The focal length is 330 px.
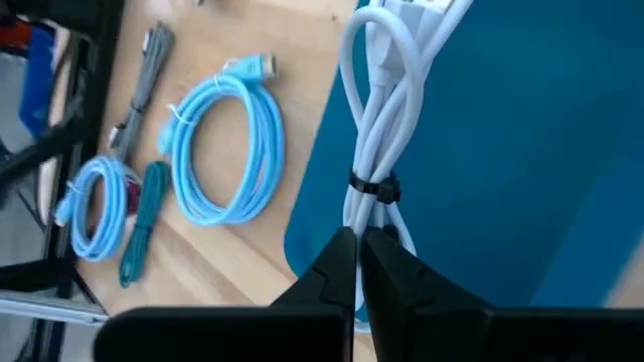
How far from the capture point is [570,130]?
0.521 feet

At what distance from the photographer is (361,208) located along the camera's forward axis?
0.100 meters

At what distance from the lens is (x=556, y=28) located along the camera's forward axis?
0.159 m

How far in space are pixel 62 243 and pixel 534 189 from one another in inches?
22.96

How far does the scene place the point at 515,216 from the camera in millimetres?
173

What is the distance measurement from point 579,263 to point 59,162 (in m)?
0.587

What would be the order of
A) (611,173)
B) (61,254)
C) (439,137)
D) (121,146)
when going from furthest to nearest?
1. (61,254)
2. (121,146)
3. (439,137)
4. (611,173)

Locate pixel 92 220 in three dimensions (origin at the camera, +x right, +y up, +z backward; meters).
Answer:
(-0.309, -0.051, -0.436)

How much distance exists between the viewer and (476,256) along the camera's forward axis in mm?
185

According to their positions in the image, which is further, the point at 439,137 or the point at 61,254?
the point at 61,254

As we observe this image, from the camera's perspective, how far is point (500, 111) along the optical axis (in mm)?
175

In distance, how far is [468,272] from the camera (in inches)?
7.38

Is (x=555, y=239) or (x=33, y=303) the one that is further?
(x=33, y=303)

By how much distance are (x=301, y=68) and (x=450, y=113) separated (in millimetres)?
117

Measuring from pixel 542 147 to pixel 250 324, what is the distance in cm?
18.0

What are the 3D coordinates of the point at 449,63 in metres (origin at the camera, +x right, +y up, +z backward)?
(0.073, 0.068, -0.187)

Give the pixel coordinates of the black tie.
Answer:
(374, 188)

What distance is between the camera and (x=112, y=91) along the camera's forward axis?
0.412 meters
